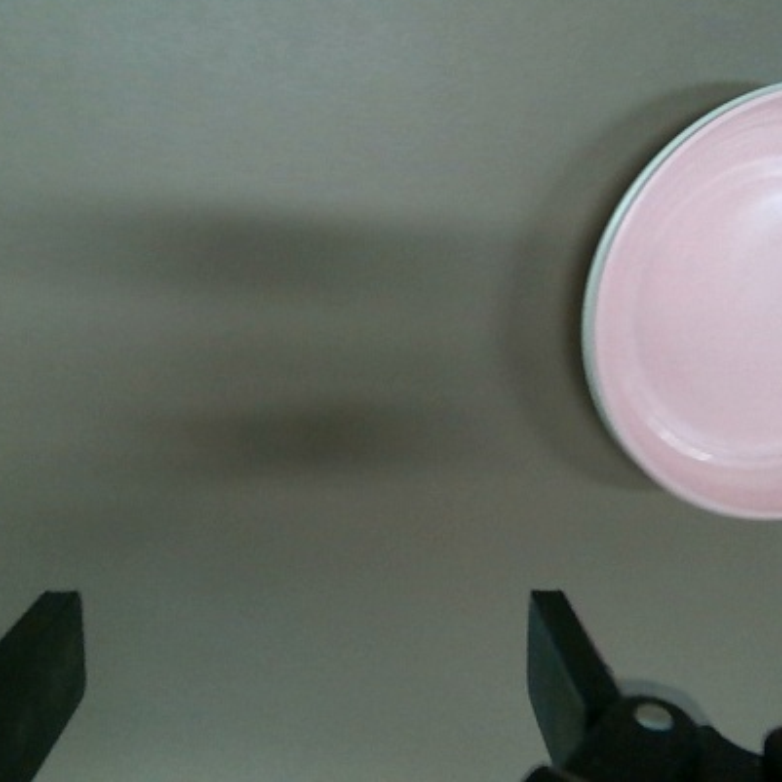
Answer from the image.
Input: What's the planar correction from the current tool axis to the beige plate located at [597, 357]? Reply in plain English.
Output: Jog 11.8cm right and 3.1cm up.
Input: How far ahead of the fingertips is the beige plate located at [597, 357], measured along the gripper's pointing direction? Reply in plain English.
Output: Roughly 17.6cm ahead of the tips.
